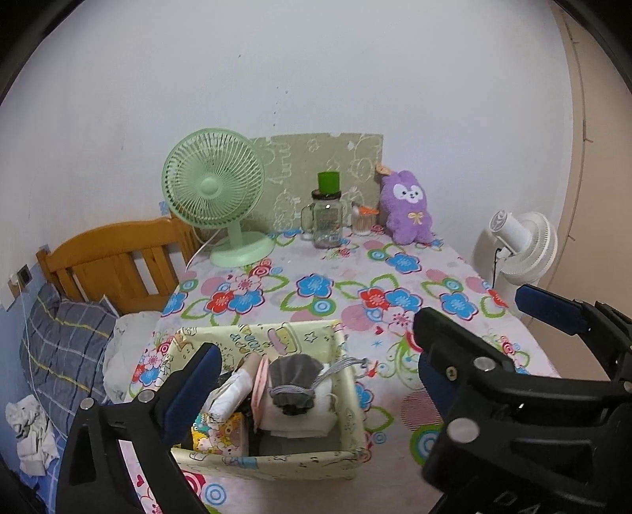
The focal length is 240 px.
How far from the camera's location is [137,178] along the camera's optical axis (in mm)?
552

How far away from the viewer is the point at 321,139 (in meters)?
0.59

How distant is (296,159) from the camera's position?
61.3cm

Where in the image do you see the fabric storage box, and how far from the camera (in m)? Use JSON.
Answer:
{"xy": [273, 459], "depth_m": 0.140}

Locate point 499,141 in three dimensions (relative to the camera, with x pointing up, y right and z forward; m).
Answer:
(0.493, 0.662, 0.597)

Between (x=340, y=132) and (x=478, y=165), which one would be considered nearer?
(x=340, y=132)

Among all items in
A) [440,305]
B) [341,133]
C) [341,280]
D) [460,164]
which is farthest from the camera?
[460,164]

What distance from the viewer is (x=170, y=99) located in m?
0.45

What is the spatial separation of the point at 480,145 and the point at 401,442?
88.4 cm

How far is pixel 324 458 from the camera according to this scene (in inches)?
5.53

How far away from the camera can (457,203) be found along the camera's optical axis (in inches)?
28.68

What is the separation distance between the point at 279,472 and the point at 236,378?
0.11 m

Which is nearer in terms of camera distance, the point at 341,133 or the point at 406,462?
the point at 406,462

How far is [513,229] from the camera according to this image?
60.4 cm

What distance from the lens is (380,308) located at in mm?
418

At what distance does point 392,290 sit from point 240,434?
0.37m

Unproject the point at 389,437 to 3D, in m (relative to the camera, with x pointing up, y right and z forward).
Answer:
(-0.188, 0.083, 0.230)

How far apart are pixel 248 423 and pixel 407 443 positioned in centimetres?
18.0
